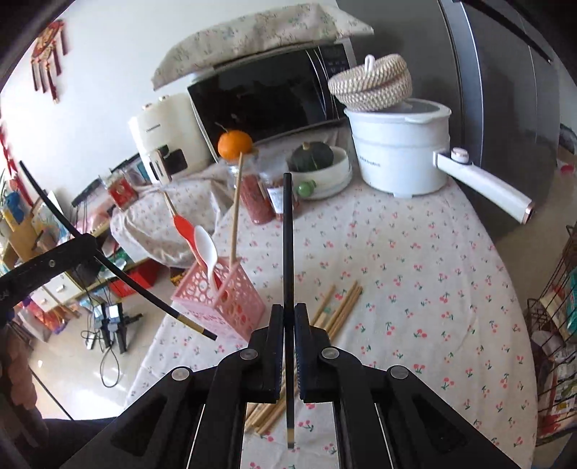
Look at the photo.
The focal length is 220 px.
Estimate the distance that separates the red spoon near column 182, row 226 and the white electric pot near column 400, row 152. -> It comes to 15.0 inches.
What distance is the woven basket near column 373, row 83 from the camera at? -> Roughly 10.7 inches.
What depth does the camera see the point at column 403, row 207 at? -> About 15.5 inches from the camera.
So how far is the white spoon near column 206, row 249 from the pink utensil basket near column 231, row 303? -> Roughly 3.0 inches.
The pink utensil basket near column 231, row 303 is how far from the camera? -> 10.0 inches, roughly.
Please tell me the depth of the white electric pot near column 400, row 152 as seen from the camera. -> Approximately 13.3 inches.
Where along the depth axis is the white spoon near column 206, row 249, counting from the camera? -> About 10.7 inches.
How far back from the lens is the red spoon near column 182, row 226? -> Estimated at 10.4 inches.
